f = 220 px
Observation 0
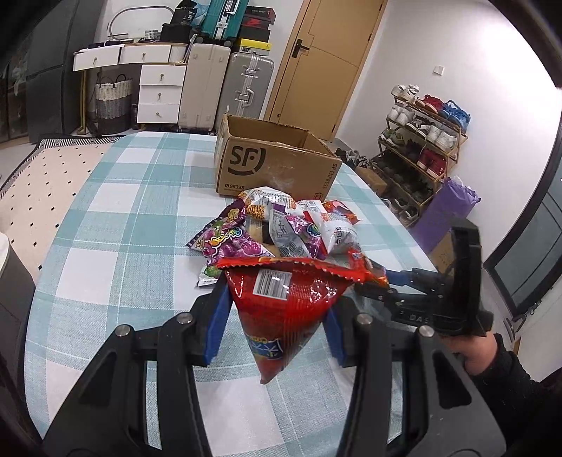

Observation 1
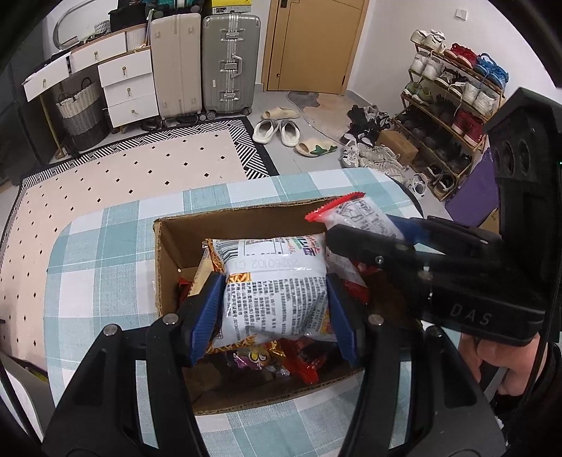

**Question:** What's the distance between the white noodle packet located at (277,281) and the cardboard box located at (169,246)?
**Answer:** About 142 mm.

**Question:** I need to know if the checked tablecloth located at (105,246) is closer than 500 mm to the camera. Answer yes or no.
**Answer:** Yes.

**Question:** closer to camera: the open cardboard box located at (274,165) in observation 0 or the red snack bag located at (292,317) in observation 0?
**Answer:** The red snack bag.

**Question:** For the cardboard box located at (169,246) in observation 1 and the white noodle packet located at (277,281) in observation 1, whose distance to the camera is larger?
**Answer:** The cardboard box.

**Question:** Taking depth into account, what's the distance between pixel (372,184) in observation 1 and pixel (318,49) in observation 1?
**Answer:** About 2145 mm.

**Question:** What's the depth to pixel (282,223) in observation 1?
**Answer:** About 235 mm.

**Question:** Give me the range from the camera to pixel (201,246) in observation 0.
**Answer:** About 276 mm.

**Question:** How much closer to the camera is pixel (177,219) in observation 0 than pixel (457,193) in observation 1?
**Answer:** 841 mm.

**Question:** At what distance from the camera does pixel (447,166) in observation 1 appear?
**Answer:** About 1188 mm.

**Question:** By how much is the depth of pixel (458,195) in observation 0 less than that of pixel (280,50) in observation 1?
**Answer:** 445 mm.

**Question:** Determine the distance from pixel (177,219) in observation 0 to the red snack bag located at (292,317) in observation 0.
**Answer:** About 294 mm.

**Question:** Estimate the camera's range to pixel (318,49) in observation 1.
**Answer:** About 1694 mm.

